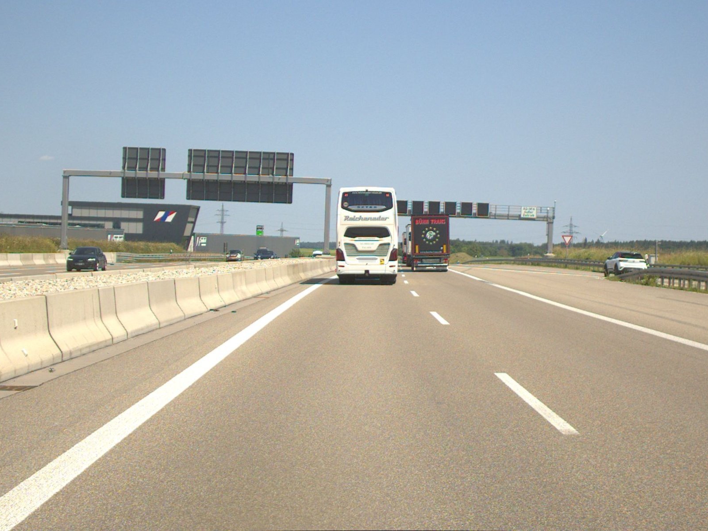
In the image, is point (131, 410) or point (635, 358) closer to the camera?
point (131, 410)

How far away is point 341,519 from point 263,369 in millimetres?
10174

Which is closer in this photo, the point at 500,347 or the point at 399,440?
the point at 399,440

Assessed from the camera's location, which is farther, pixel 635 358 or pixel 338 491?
pixel 635 358

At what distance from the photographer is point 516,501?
9.09 metres

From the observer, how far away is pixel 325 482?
32.0ft

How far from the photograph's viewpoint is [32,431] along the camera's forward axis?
478 inches

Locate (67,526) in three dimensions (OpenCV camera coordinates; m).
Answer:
(-1.53, 1.39, 8.15)

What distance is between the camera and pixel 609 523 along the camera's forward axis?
8.49m

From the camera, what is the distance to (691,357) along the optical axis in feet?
68.2

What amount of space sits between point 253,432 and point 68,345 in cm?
783

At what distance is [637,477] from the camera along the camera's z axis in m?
10.0

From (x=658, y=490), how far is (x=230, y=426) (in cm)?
432

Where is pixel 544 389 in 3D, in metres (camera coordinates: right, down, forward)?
(2.04, 1.32, 16.24)

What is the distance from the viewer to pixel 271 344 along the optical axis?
2324 cm

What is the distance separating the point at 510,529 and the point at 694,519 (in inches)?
43.5

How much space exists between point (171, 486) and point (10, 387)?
6.96 metres

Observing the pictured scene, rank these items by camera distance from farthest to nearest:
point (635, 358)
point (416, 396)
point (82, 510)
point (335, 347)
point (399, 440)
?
point (335, 347)
point (635, 358)
point (416, 396)
point (399, 440)
point (82, 510)

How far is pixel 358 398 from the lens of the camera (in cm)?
1512

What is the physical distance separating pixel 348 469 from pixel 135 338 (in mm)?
13963

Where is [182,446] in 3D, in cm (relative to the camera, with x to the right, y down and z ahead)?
(-129, 136, 1148)

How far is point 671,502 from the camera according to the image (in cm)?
914

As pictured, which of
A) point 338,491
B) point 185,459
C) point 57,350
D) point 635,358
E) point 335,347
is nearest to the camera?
point 338,491
